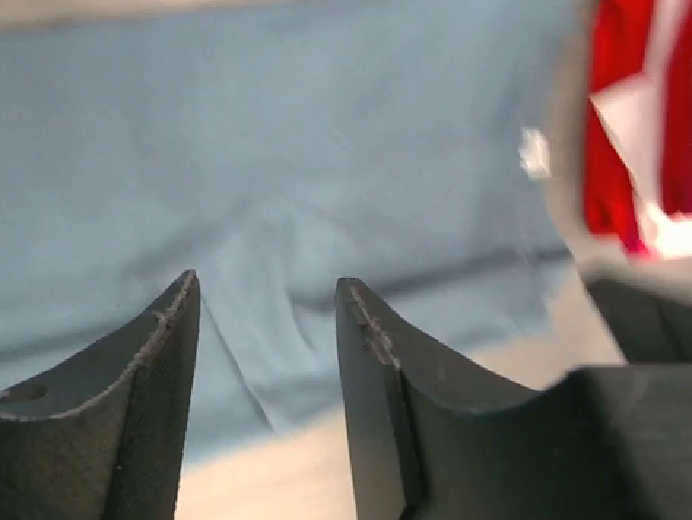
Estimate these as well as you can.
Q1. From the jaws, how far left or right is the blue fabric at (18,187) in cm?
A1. About 11.2 centimeters left.

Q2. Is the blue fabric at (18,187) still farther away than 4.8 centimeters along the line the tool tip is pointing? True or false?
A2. true

